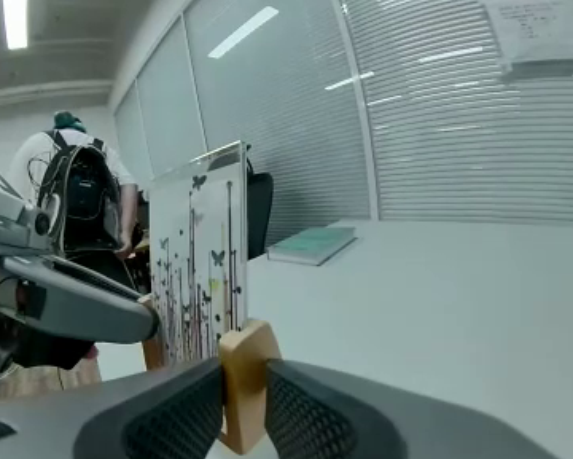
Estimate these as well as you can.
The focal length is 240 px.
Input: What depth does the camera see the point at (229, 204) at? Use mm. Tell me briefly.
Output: 107 mm.
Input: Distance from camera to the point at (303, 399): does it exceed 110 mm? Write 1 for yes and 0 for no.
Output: 0
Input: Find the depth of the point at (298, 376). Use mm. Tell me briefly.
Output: It's about 84 mm away.
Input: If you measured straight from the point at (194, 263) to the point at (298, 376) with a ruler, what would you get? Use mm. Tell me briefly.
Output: 72 mm
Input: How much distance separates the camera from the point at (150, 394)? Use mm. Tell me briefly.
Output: It's 63 mm away.
